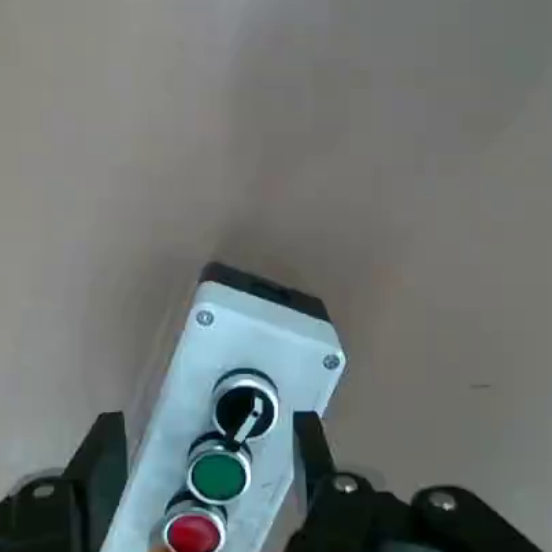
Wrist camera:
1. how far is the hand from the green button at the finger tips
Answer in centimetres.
About 6.7 cm.
